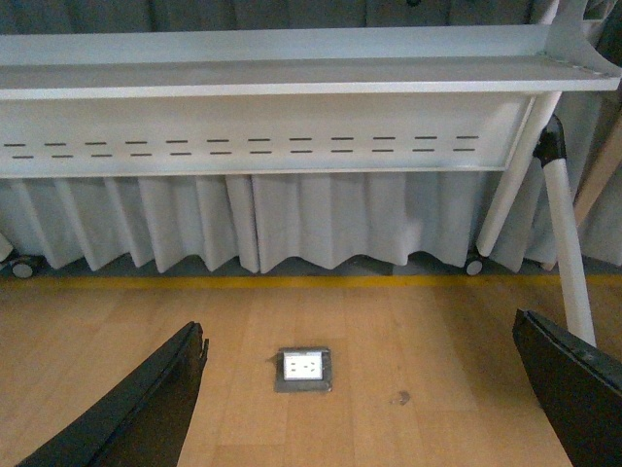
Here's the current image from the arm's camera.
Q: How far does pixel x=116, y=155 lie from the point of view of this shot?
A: The camera is 84.5 cm from pixel x=116, y=155.
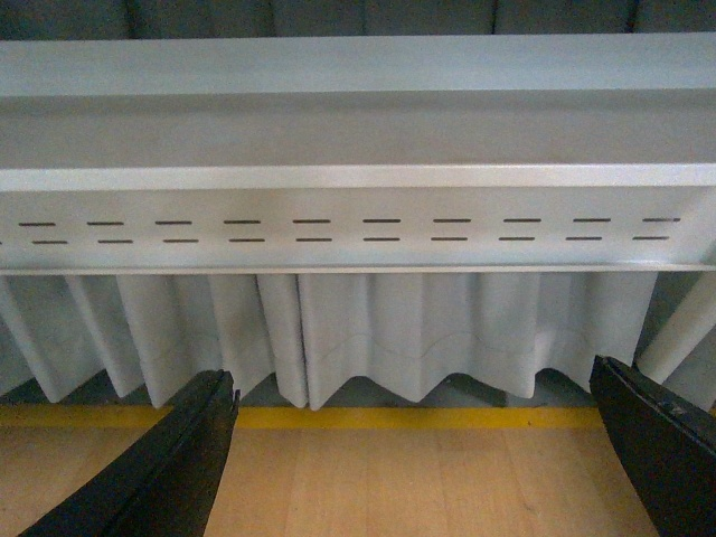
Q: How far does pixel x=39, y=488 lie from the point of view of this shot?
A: The camera is 74.3 cm from pixel x=39, y=488.
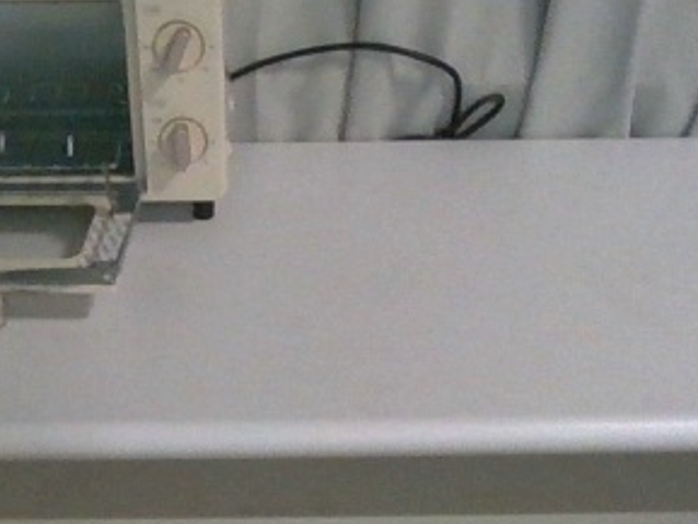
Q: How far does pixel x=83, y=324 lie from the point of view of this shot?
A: The camera is 61.5 cm from pixel x=83, y=324.
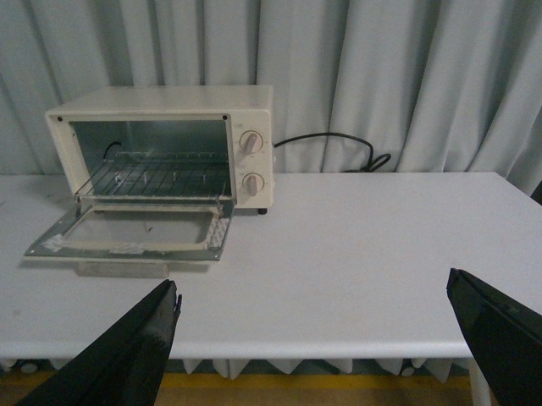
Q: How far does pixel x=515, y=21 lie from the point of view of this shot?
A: The camera is 59.3 cm from pixel x=515, y=21.
